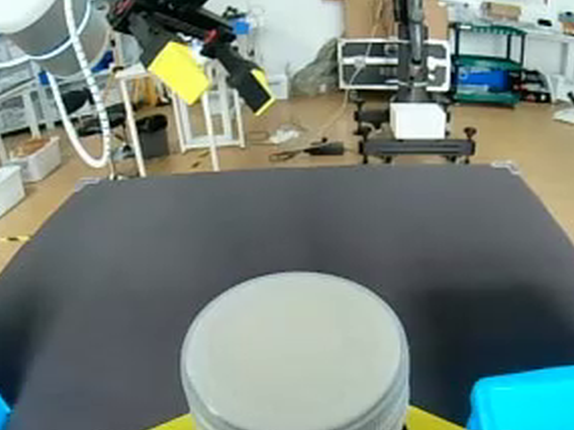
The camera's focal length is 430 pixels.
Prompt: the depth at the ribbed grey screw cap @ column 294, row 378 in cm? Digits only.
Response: 6.3

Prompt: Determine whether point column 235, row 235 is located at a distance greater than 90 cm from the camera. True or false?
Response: False.

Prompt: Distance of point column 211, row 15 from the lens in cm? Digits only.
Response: 34.9

